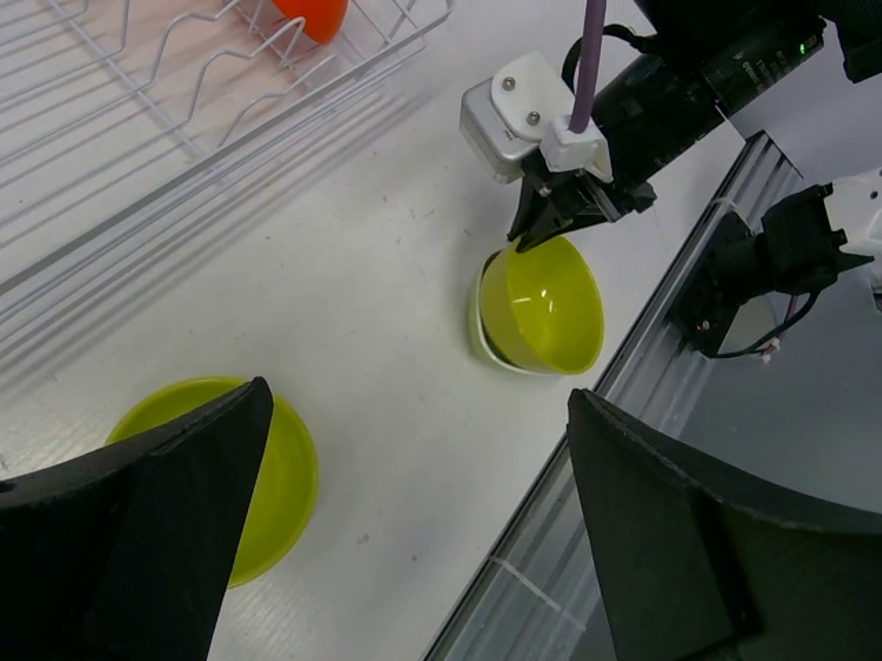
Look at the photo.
The distance from the gripper fingertips to the rack at (135, 102) is what? Measure in meters.

0.354 metres

